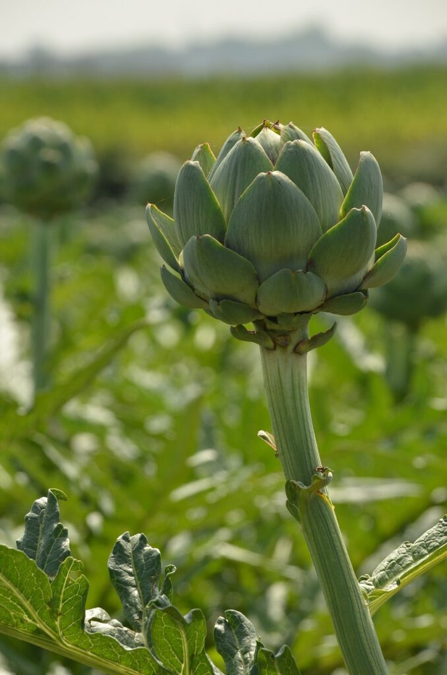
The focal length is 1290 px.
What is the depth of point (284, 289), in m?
0.526
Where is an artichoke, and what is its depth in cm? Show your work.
Position in the image: (274, 230)
Endpoints: (152, 236), (403, 238)
Size in the image = √((403 - 152)² + (238 - 236)²) = 251 px
Real size ≈ 10.4 cm
Depth = focal length × real size / size in the image = 1290 × 10.4 / 251 = 53.5 cm
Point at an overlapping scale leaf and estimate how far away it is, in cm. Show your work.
Position in the image: (273, 225)
Endpoints: (272, 171), (273, 273)
Size in the image = √((273 - 272)² + (273 - 171)²) = 102 px
Real size ≈ 4.1 cm
Depth = focal length × real size / size in the image = 1290 × 4.1 / 102 = 51.9 cm
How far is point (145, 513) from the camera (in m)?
0.955
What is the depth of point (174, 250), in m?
0.577
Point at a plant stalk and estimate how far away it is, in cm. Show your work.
Position in the image: (40, 302)
Endpoints: (35, 394), (40, 221)
Size in the image = √((40 - 35)² + (394 - 221)²) = 173 px
Real size ≈ 17.7 cm
Depth = focal length × real size / size in the image = 1290 × 17.7 / 173 = 132.0 cm
